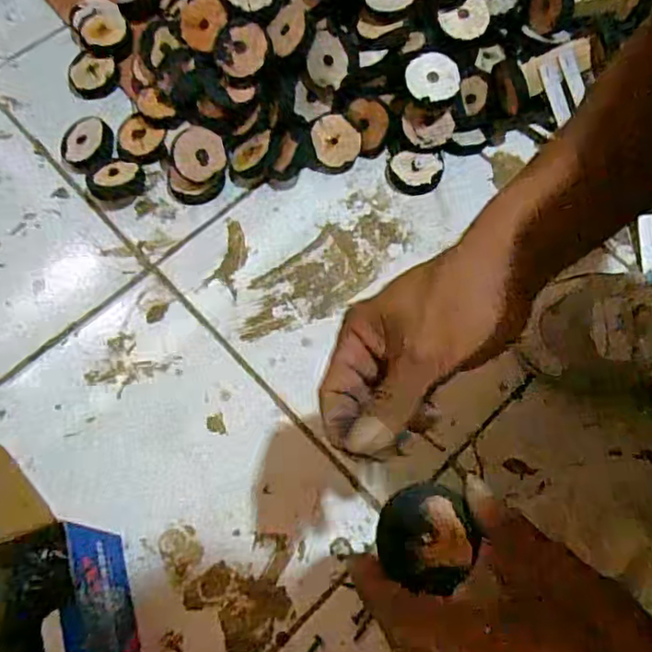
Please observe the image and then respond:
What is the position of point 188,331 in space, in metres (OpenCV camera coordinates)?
(-0.116, 0.004, 0.523)

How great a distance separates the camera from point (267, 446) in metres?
0.48

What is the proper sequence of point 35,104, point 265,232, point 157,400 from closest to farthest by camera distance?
1. point 157,400
2. point 265,232
3. point 35,104

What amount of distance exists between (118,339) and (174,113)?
21.6cm

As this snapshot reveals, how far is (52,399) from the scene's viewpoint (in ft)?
1.67

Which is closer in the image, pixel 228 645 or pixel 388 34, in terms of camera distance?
pixel 228 645

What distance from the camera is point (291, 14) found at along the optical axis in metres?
0.53

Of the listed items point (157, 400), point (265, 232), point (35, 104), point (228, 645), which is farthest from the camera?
point (35, 104)

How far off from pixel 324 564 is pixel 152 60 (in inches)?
18.65

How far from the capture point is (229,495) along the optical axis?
47.3 centimetres

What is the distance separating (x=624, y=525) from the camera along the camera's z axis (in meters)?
0.42

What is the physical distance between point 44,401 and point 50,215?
0.586ft

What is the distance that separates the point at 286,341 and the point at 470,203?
21.3 cm

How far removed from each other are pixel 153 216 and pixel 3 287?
0.14 m

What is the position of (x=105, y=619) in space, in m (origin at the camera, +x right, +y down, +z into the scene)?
(-0.134, 0.179, 0.387)

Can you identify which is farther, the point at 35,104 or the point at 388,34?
the point at 35,104

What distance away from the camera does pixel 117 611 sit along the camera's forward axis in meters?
0.40

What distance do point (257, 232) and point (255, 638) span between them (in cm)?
32.9

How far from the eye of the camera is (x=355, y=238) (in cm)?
55.0

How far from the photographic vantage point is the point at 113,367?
1.696 feet

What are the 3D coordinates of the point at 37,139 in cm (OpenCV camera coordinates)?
(-28.1, -18.3, 60.4)

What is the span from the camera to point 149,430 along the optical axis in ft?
1.62

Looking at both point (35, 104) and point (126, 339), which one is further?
point (35, 104)
